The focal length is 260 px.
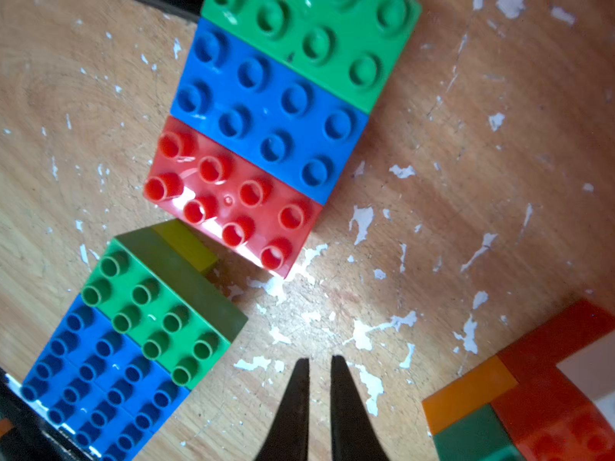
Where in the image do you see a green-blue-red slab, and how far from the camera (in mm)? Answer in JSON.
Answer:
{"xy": [264, 120], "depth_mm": 97}

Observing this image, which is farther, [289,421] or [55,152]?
[55,152]

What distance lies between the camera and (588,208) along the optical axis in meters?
0.111

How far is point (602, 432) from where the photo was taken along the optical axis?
87mm

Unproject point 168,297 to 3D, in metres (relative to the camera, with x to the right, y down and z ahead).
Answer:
(-0.059, 0.026, 0.114)

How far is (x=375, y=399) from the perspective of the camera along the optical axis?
149 millimetres

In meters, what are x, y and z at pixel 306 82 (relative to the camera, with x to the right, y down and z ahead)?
(0.000, -0.049, 0.091)

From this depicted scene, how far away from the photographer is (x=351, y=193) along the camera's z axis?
0.129m

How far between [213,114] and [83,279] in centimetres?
14.1

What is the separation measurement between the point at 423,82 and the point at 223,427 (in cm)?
21.8

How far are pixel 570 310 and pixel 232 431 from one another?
7.94 inches

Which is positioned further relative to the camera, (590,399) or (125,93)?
(125,93)

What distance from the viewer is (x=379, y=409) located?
0.492ft

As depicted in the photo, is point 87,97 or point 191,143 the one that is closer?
point 191,143

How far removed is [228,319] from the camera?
0.399ft

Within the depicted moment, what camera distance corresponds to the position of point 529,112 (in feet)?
0.356

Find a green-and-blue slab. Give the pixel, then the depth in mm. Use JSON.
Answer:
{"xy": [127, 342], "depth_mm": 121}

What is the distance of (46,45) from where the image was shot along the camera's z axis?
0.466ft

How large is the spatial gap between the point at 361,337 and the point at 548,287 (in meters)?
0.096
